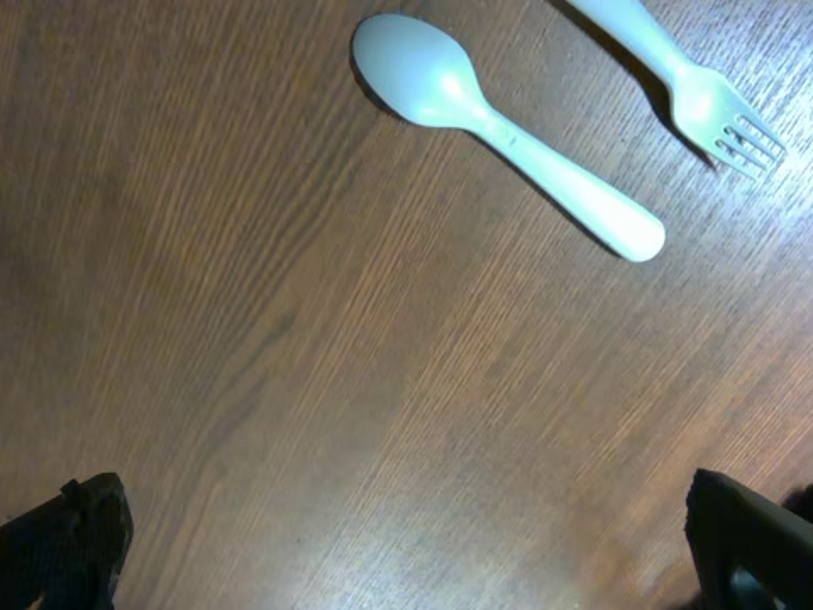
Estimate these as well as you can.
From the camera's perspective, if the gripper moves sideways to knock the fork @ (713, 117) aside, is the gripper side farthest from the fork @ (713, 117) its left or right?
Left.
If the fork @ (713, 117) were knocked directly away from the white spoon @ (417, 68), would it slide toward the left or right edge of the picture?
Right.
